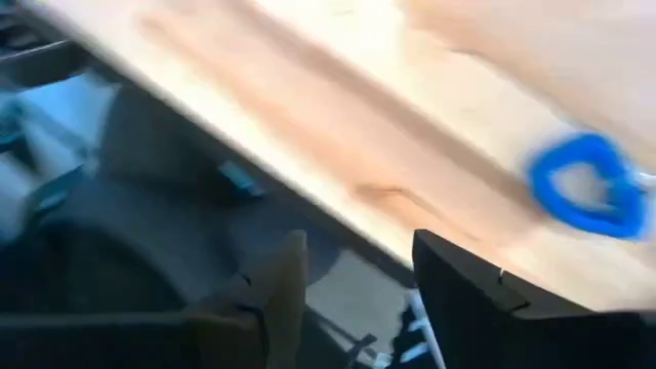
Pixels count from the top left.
Q1. how far between the spot at pixel (622, 255) and the spot at pixel (600, 187)
In centimetres, please.
A1. Best guess: 4.6 cm.

Q2. checking depth order, the spot at pixel (600, 187) or the spot at pixel (591, 262) nearer the camera?
A2. The spot at pixel (600, 187), by the look of it.

Q3. Check: the spot at pixel (622, 255) nearer than 10 cm to camera? Yes or no?
A3. No.

Q4. Find the distance between the spot at pixel (465, 177) and the camera. In centimetres, please.
A4. 18.3 cm, roughly.

